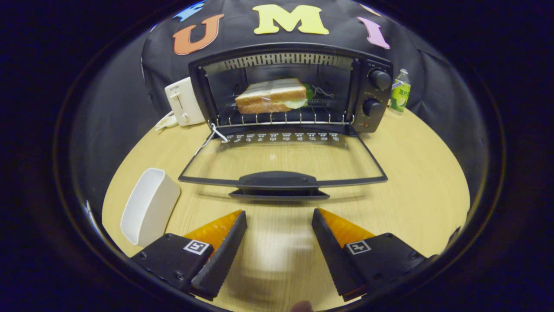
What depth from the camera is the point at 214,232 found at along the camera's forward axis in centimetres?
9.0

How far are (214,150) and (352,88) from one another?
0.27 m

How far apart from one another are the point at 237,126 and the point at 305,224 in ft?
0.69

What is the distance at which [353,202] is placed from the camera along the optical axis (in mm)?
153

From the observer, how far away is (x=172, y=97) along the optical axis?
23.5cm

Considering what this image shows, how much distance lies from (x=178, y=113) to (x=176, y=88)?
0.08 metres

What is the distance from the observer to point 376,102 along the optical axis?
6.56 inches

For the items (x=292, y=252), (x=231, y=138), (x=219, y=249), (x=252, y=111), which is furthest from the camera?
(x=231, y=138)

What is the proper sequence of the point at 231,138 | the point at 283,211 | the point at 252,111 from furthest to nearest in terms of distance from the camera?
the point at 231,138 > the point at 252,111 > the point at 283,211

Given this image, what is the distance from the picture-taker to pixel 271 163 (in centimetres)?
21.0

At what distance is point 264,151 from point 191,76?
0.657 feet

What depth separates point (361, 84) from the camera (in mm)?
156

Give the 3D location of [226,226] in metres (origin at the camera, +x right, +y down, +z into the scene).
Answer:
(-0.050, 0.071, 0.104)

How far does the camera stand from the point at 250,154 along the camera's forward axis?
0.748 feet

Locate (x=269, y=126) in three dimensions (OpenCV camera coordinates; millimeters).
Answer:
(-19, -63, 234)

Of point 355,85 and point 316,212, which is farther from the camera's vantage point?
point 355,85

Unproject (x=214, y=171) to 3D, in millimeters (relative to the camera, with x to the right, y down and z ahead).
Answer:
(-103, 23, 200)

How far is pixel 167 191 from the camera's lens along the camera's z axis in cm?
14.2

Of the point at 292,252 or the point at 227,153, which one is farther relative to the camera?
the point at 227,153

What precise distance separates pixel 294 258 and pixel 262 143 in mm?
209

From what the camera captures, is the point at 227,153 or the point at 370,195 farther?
the point at 227,153

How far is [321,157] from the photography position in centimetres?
21.4

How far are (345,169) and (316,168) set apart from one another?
44mm
